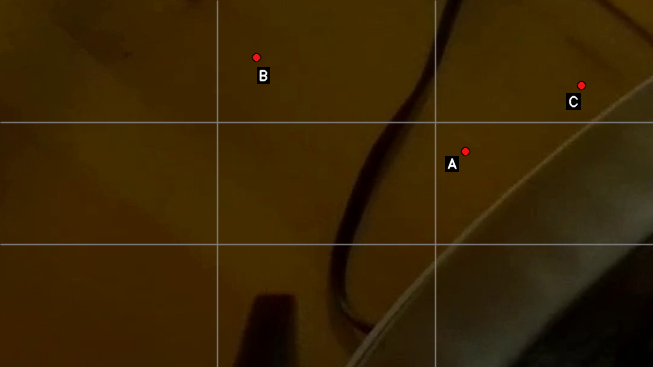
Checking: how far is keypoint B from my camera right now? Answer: 37.9 centimetres.
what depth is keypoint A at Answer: 35.9 centimetres.
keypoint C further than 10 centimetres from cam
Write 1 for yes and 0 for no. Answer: 1
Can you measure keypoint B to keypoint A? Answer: 9.8 centimetres.
